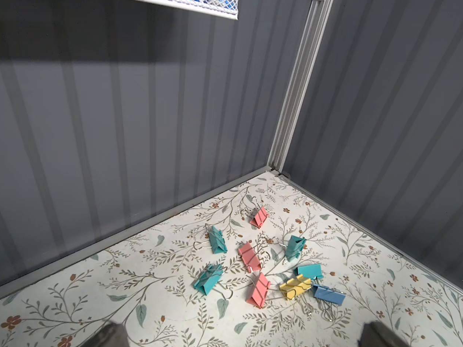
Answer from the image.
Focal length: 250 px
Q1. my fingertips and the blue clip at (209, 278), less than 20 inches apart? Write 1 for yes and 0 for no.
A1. 1

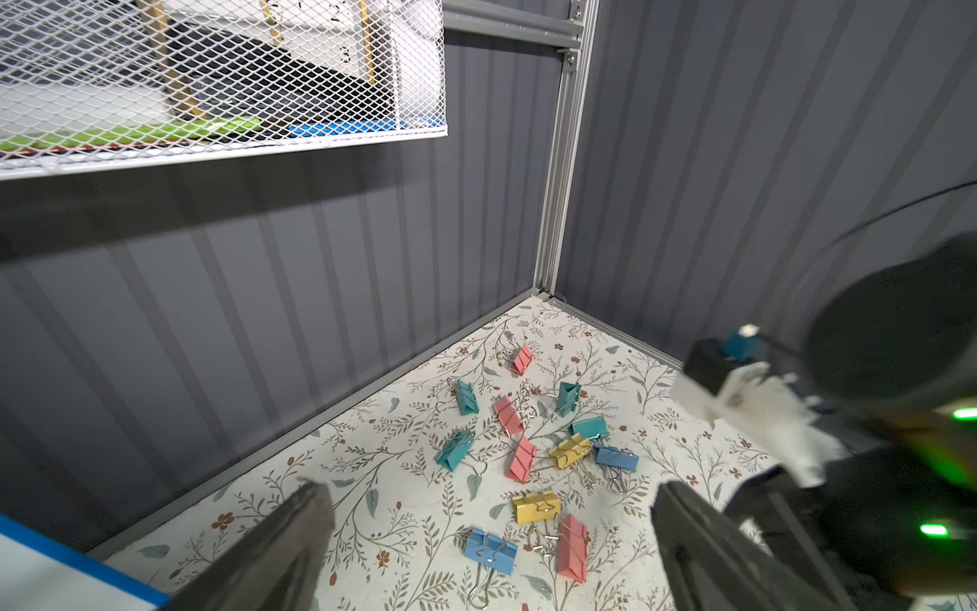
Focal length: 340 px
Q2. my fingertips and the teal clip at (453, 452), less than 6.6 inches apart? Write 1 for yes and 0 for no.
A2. 0

